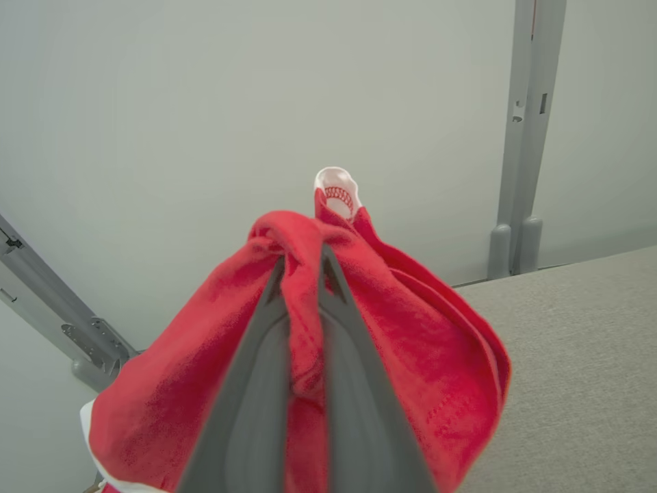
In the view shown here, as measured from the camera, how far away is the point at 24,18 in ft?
1.344

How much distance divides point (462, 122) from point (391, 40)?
0.628 ft

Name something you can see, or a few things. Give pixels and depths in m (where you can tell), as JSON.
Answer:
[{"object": "garment", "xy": [439, 355]}, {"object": "upright metal post", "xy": [517, 137], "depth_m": 0.622}]

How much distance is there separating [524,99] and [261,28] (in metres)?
0.447

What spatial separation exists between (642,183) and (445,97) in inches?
18.80

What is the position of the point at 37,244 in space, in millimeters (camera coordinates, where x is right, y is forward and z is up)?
(-619, 646, 4)

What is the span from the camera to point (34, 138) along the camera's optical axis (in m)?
0.517

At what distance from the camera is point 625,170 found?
684 millimetres

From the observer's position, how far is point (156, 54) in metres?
0.466

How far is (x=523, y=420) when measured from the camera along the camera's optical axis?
32.9 centimetres

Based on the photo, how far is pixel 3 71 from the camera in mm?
446

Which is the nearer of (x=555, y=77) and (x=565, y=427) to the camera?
(x=565, y=427)

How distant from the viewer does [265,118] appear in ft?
1.794

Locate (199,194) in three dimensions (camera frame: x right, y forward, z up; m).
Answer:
(-0.247, 0.620, 0.101)

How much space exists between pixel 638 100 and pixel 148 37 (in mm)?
813

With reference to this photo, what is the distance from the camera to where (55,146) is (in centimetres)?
52.9

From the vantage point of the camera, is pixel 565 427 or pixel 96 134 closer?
pixel 565 427
